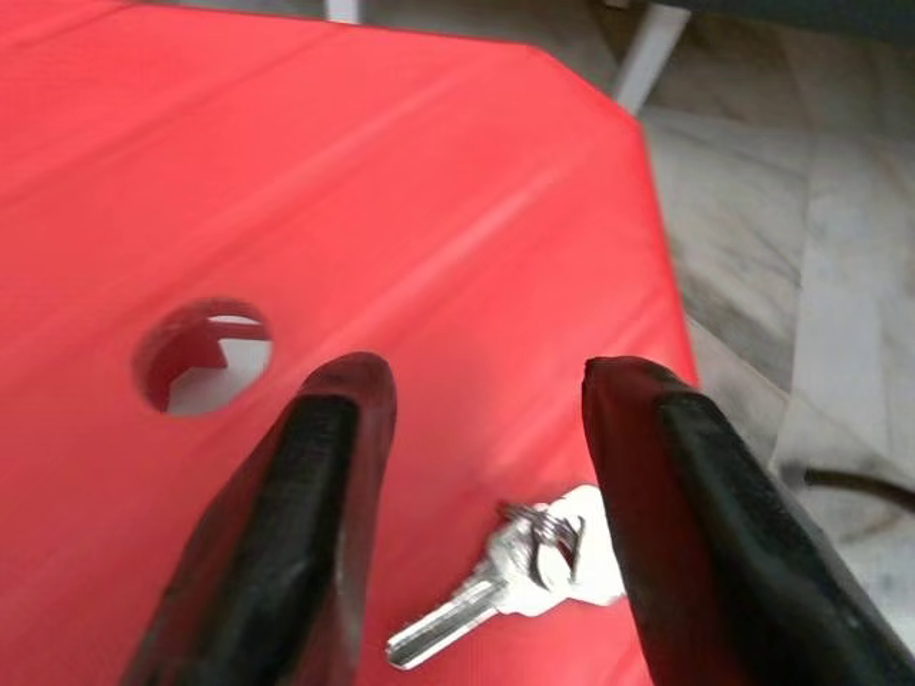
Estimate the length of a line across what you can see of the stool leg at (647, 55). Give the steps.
True size ≈ 4.6 cm
Edges: (631, 47), (663, 63)
Apparent size = √((663 - 631)² + (63 - 47)²) = 36 px
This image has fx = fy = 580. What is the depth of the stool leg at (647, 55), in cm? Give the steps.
Depth = focal length × true size / apparent size = 580 × 4.6 / 36 = 74.1 cm
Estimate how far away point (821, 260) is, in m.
0.777
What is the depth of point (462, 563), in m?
0.120
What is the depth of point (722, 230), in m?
0.772
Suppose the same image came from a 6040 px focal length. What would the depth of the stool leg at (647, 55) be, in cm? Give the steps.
Depth = focal length × true size / apparent size = 6040 × 4.6 / 36 = 771.8 cm
